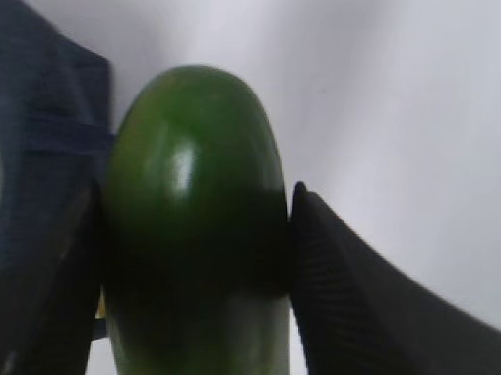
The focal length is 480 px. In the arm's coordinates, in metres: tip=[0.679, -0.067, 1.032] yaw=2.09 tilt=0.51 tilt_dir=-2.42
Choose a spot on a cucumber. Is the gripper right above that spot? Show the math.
Cucumber: pixel (198, 229)
Where the gripper would land: (197, 223)
Offset right in the image ~ 0.002 m
Offset up in the image ~ 0.001 m
Image right, in the arm's axes = (cos(yaw), sin(yaw)) = (cos(2.09), sin(2.09)) = (-0.496, 0.868)
Image up, in the arm's axes = (-sin(yaw), cos(yaw)) = (-0.868, -0.496)
Move = offset right * image right + offset up * image up = 0.002 * (-0.496, 0.868) + 0.001 * (-0.868, -0.496) = (-0.002, 0.001) m
Target = tip + move = (0.679, -0.067) + (-0.002, 0.001) = (0.677, -0.066) m
Length of the move = sqrt((-0.002)**2 + 0.001**2) = 0.002 m
Lined up (within 0.02 m)? 0.002 < 0.02, so yes
